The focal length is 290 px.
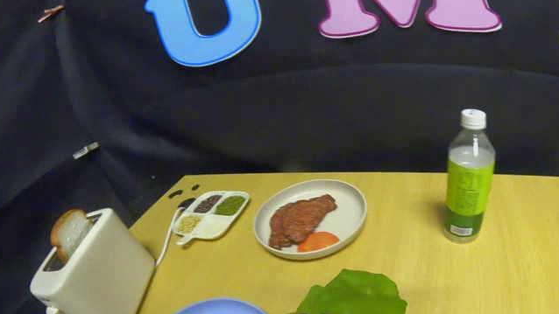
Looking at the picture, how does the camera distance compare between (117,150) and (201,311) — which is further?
(117,150)

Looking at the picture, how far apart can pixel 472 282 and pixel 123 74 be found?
1025mm

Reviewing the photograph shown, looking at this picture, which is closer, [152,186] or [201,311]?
[201,311]

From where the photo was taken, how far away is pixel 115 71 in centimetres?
79.0

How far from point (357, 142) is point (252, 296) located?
42.3 cm

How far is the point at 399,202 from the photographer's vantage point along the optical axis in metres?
0.464

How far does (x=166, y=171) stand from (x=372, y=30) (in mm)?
802

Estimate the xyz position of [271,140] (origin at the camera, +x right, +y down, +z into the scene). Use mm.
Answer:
(-21, -48, 708)

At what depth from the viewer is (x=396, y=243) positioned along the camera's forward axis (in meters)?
0.376

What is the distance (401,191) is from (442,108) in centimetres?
21.3

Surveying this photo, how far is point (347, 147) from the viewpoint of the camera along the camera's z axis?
2.073 ft

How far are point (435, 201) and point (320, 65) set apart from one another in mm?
375

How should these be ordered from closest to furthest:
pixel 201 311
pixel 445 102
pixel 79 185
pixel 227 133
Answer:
1. pixel 201 311
2. pixel 445 102
3. pixel 227 133
4. pixel 79 185

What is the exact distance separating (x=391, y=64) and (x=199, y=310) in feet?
1.903

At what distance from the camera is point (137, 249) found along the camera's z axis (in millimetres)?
448

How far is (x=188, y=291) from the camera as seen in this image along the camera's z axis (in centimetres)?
40.7

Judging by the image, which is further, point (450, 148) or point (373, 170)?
point (373, 170)

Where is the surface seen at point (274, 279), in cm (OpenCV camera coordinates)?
(-1.1, 20.5, 38.7)

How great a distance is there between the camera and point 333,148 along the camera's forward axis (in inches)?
25.52

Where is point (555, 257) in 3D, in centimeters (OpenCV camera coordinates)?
(37.4, 13.5, 22.9)

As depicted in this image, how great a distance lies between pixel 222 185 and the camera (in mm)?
731

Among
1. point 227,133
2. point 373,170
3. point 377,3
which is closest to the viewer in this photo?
point 377,3

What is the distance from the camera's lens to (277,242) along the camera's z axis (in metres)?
0.442
